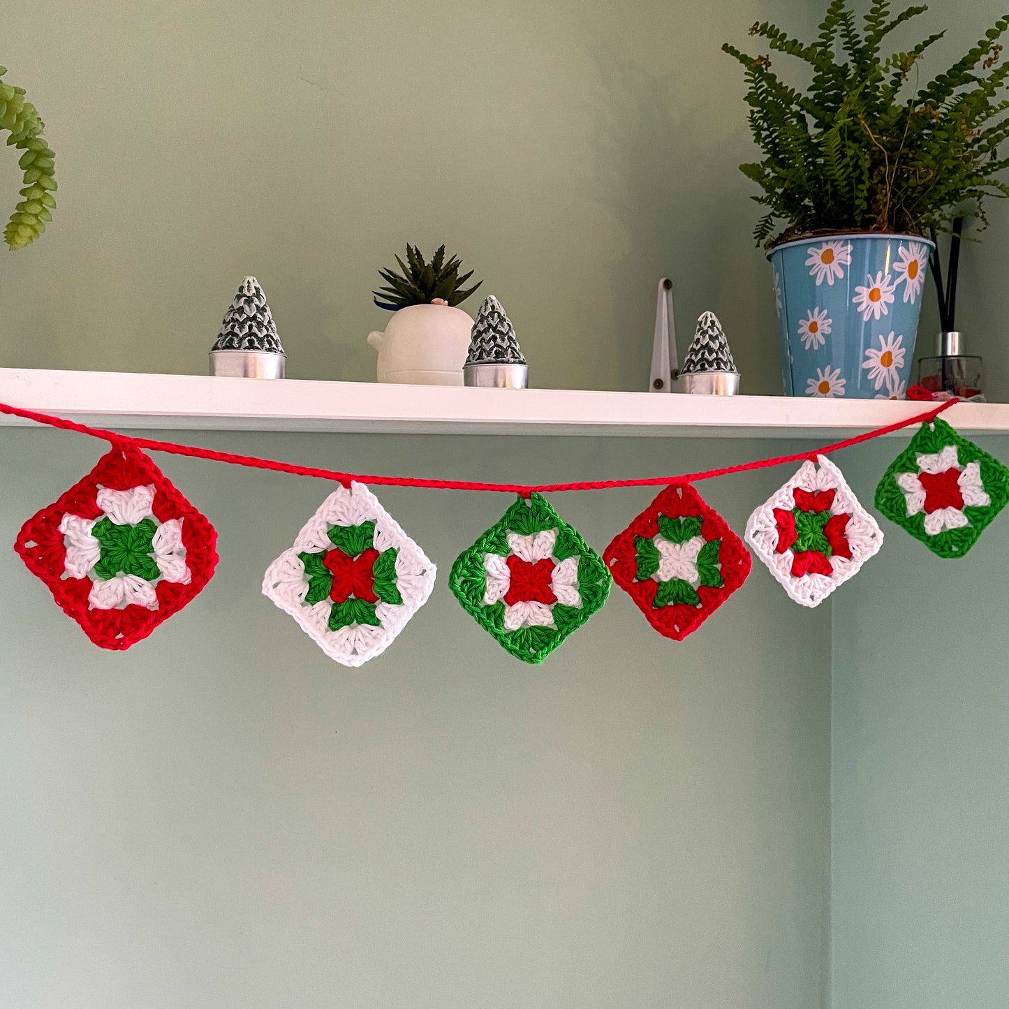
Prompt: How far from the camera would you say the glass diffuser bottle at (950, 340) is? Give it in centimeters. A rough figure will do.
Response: around 102 cm

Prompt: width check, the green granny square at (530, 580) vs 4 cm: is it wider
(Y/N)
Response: Y

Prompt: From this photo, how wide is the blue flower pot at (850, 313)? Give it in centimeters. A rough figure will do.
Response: around 11 cm

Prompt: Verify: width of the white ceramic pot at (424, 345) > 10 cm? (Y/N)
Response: N

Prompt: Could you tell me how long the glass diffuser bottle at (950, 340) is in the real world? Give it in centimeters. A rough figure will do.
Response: around 12 cm

